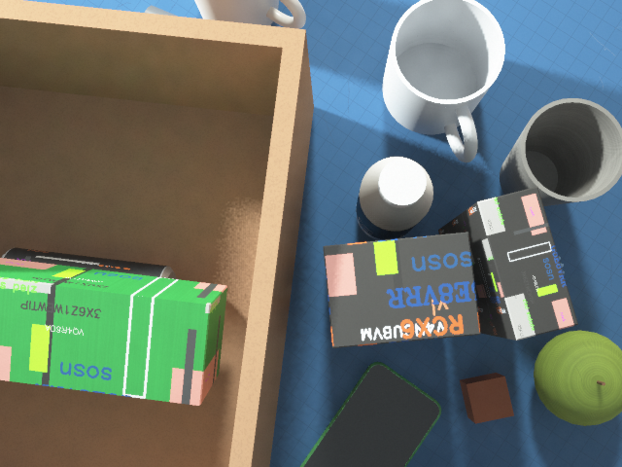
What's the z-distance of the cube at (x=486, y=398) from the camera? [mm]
543
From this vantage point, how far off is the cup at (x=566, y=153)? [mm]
559
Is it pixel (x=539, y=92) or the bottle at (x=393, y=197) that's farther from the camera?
pixel (x=539, y=92)
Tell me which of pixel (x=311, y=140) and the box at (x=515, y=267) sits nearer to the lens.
box at (x=515, y=267)
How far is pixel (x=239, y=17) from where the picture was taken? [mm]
563
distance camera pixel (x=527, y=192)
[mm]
424
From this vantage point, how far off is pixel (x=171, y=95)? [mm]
574
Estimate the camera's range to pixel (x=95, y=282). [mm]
489
